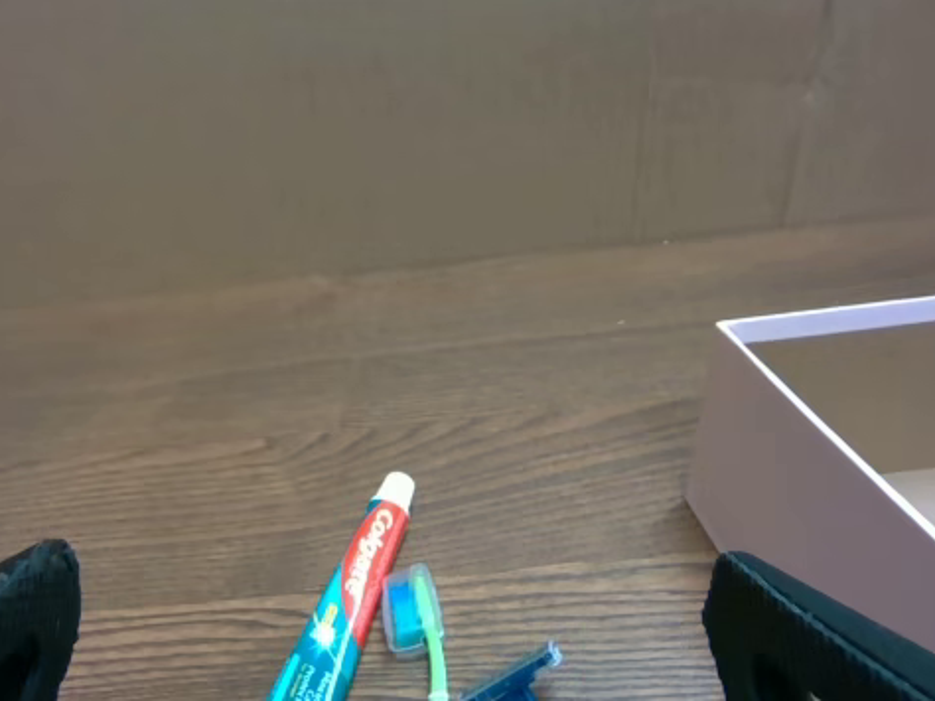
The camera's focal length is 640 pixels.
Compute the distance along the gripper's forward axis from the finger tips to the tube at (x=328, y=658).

10.1 centimeters

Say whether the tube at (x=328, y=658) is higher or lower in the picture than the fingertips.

Lower

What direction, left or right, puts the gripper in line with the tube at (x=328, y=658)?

Left

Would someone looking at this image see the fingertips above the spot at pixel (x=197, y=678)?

Yes

